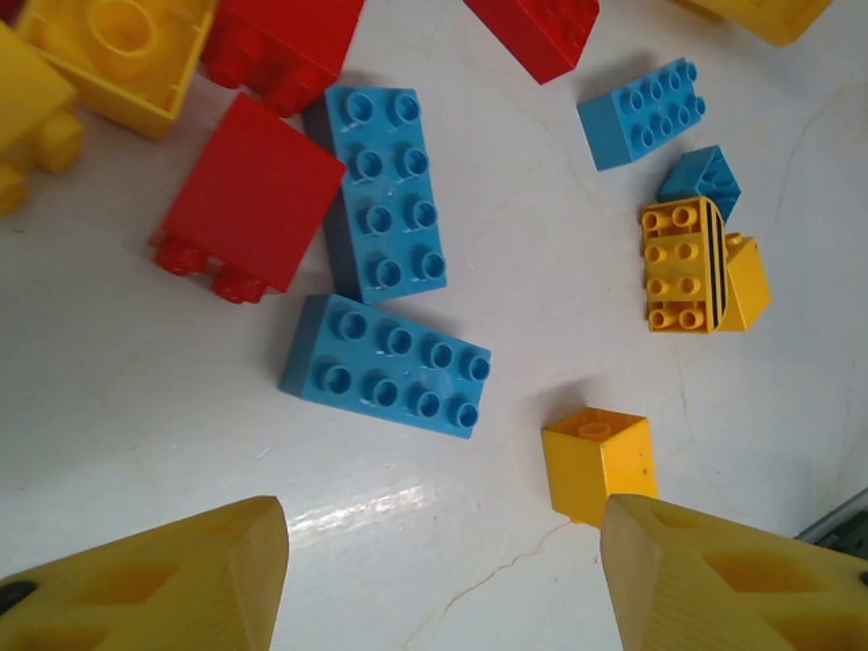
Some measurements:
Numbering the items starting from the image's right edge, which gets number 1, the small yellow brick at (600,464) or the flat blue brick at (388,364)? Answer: The small yellow brick.
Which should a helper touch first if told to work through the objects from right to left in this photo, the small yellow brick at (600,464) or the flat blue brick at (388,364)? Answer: The small yellow brick.
